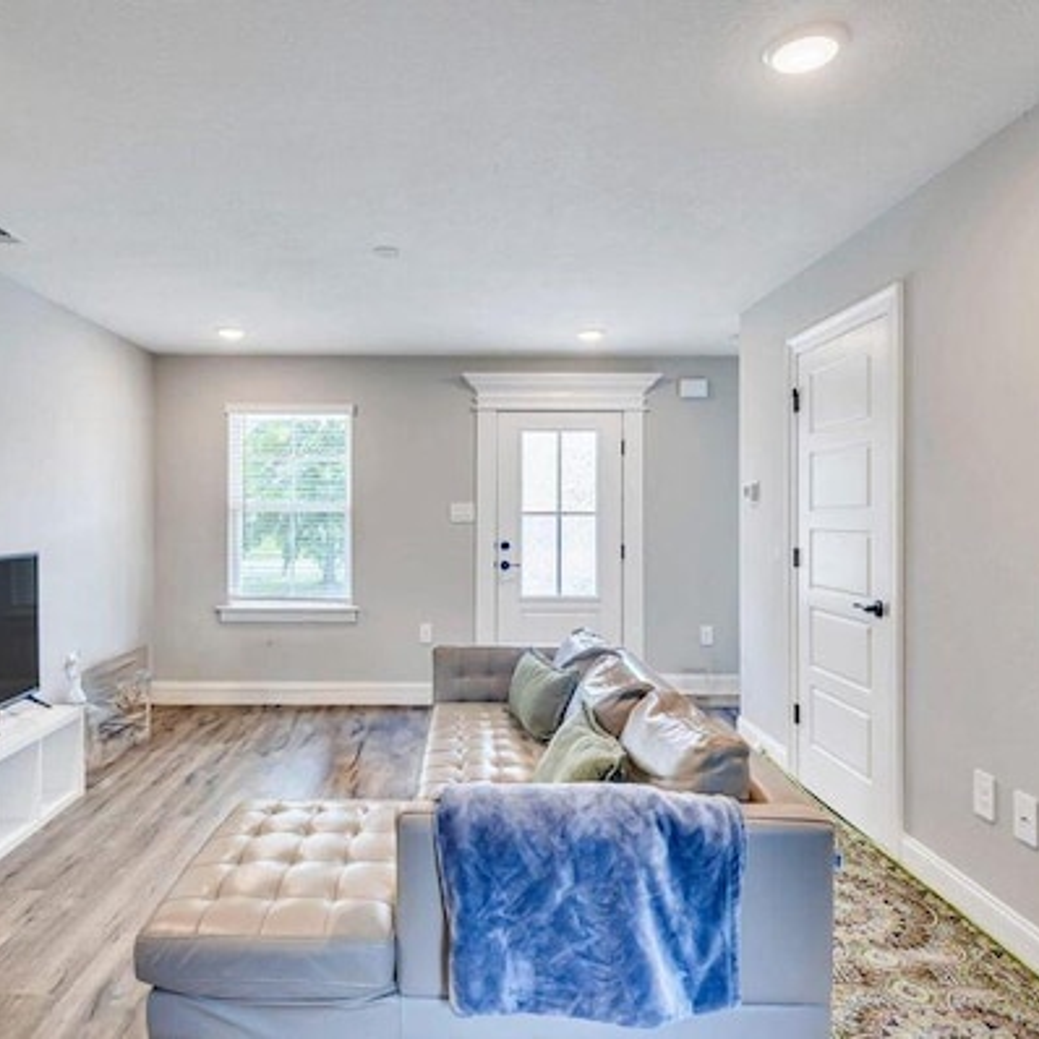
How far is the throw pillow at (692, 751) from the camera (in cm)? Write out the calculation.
Edge pixels: (621, 745), (748, 745)
Actual size ≈ 31.0 cm
Size in the image = 748 - 621 = 127 px
Focal length ≈ 750 px
Distance = focal length × actual size / size in the image = 750 × 31.0 / 127 = 183.1 cm
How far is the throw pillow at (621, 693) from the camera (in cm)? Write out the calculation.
Edge pixels: (638, 660), (593, 720)
Actual size ≈ 25.0 cm
Size in the image = √((638 - 593)² + (720 - 660)²) = 75 px
Distance = focal length × actual size / size in the image = 750 × 25.0 / 75 = 250.0 cm
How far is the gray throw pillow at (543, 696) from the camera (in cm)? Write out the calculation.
Edge pixels: (551, 660), (521, 730)
Actual size ≈ 30.2 cm
Size in the image = √((551 - 521)² + (730 - 660)²) = 76 px
Distance = focal length × actual size / size in the image = 750 × 30.2 / 76 = 298.0 cm
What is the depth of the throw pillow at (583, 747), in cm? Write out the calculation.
Edge pixels: (537, 760), (624, 760)
Actual size ≈ 23.7 cm
Size in the image = 624 - 537 = 87 px
Distance = focal length × actual size / size in the image = 750 × 23.7 / 87 = 204.3 cm
